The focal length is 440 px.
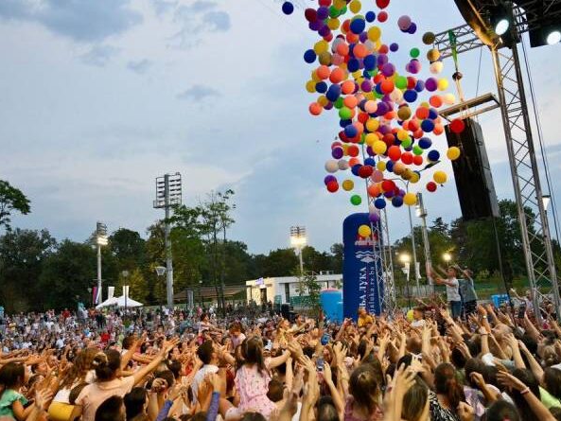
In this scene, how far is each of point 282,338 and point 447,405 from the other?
3.17m

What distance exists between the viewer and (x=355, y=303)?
14.4 metres

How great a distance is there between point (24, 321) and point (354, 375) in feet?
93.7

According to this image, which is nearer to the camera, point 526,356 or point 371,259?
point 526,356

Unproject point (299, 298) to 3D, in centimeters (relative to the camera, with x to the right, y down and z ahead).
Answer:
(132, 609, 3019)

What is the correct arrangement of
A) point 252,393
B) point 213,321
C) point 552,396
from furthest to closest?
point 213,321 → point 252,393 → point 552,396

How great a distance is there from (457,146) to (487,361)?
7381mm

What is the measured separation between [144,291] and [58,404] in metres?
51.1

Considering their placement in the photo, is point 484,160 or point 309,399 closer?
point 309,399

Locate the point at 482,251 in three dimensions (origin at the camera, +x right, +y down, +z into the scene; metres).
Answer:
(23.17, 4.68, 49.91)

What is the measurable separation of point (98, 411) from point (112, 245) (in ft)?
256

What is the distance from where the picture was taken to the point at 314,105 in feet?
31.8

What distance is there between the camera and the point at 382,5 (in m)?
8.53

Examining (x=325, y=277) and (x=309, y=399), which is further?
(x=325, y=277)

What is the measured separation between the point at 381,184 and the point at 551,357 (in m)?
6.13

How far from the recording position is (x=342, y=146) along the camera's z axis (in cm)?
991

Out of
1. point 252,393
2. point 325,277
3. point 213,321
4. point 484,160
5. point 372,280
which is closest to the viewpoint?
point 252,393

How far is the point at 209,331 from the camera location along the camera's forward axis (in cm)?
961

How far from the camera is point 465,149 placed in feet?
32.4

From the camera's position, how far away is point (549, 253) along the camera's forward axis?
7.53m

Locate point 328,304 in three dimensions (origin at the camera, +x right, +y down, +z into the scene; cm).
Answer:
(227, 439, 2046)

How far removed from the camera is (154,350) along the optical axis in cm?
747

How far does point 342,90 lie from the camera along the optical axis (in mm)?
8938
